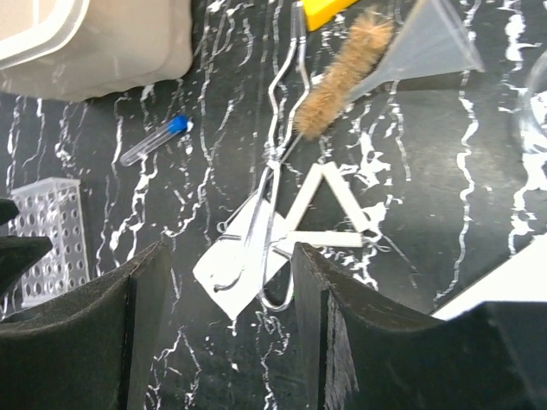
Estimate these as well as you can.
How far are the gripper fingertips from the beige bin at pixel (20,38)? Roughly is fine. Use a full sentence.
From the fingertips, the distance to the beige bin at pixel (20,38) comes to 8 in.

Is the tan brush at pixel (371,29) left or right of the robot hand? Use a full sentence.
To reach the tan brush at pixel (371,29), the hand has to go right.

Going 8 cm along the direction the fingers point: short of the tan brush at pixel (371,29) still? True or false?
True.

